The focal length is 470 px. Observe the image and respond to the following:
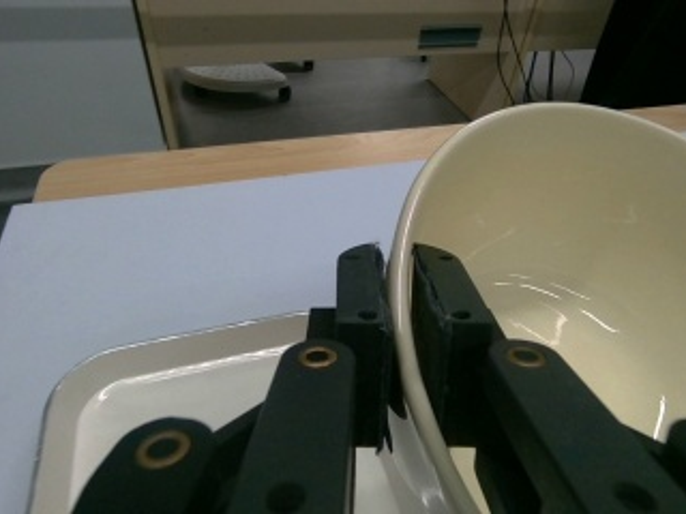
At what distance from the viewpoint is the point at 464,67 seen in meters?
1.787

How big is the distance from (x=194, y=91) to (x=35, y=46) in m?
0.750

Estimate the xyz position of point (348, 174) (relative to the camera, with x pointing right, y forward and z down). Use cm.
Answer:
(0.5, 39.8, -7.1)

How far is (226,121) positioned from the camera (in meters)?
1.673

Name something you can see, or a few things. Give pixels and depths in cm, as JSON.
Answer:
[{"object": "white rectangular dish", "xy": [159, 395], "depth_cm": 23.6}, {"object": "bowl", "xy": [601, 298], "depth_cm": 14.0}]

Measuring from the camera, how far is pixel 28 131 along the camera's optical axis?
1.240 m

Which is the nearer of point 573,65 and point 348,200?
point 348,200

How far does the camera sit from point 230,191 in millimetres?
370

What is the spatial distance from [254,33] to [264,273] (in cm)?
118.7

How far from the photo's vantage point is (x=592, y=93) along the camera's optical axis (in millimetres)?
1423

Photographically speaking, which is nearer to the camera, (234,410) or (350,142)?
(234,410)

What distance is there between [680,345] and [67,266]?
0.322m

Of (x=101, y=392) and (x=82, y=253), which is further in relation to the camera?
(x=82, y=253)

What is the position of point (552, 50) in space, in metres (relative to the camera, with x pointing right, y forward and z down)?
(0.705, 1.550, -0.698)

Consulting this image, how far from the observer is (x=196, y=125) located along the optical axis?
1645 millimetres

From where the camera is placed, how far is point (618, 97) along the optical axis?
1341mm

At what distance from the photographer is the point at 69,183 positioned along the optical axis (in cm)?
39.8

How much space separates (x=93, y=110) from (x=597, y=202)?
1.390 meters
